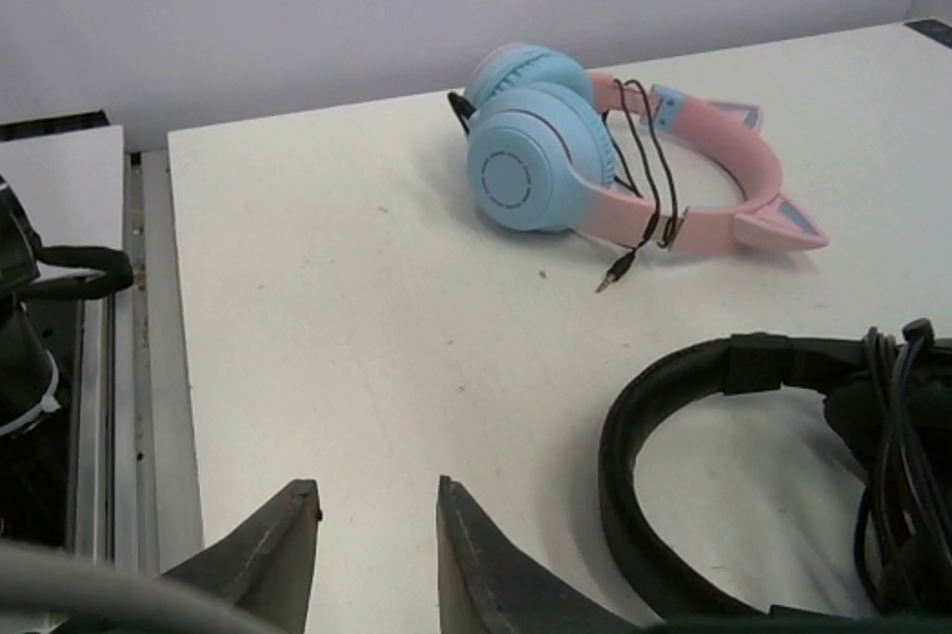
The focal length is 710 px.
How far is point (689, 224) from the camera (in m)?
0.392
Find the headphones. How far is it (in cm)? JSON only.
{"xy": [531, 109], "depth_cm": 39.4}
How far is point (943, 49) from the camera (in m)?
0.600
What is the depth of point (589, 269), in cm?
41.9
